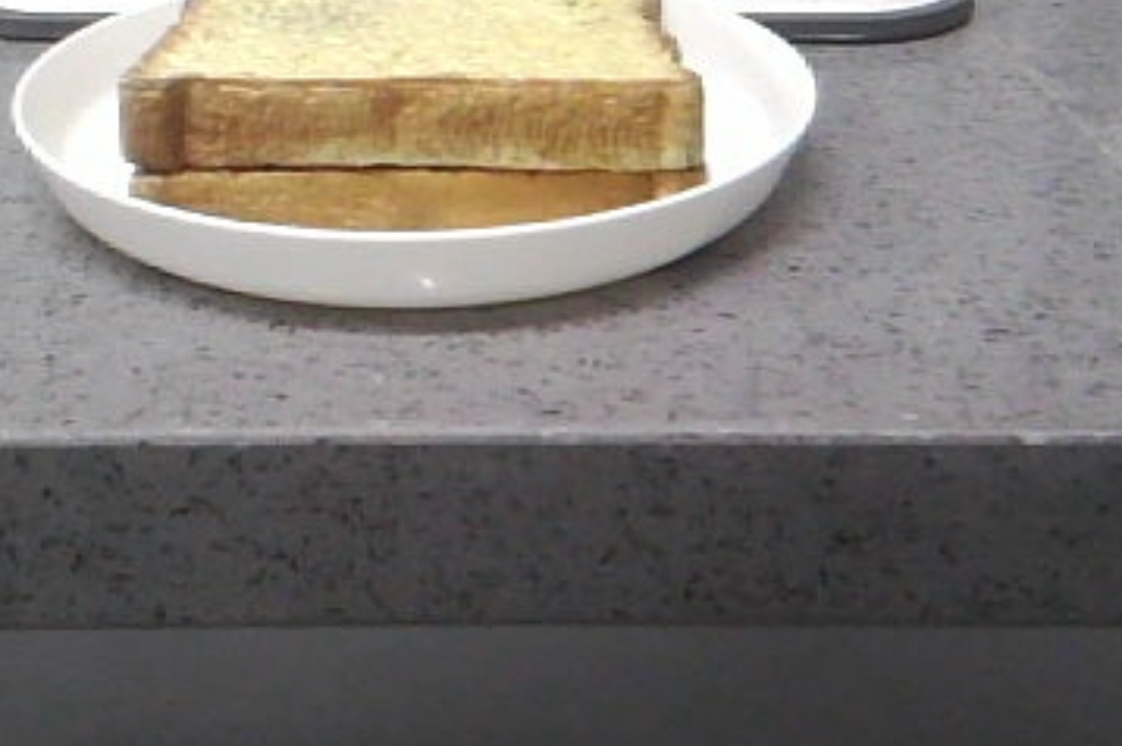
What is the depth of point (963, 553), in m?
0.267
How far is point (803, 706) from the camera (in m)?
0.307
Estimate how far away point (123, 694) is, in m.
0.303
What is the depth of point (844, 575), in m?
0.269
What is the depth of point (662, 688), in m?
0.304
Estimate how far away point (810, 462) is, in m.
0.260
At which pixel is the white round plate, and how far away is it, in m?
(67, 83), 0.377 m
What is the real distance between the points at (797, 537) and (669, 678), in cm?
5.4
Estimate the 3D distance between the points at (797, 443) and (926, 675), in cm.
7.7
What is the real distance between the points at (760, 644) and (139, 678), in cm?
12.1
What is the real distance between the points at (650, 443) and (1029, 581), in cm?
7.3
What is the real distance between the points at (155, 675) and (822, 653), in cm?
13.1
